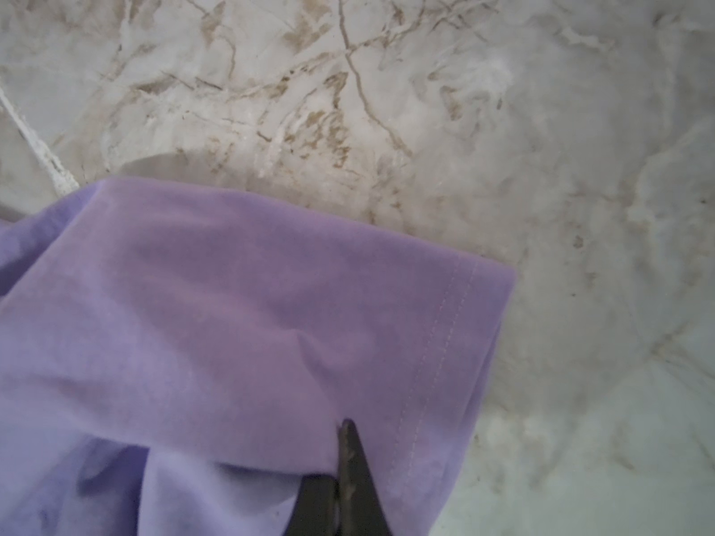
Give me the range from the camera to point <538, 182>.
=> Roughly 13.1 cm.
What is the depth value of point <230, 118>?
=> 14.3 cm, roughly.
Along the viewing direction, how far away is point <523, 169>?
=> Estimated at 13.1 cm.
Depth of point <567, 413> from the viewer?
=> Roughly 12.1 cm from the viewpoint.
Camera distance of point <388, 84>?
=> It's 13.9 cm away.
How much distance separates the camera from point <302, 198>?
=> About 13.6 cm.
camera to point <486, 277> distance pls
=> 12.5 cm.
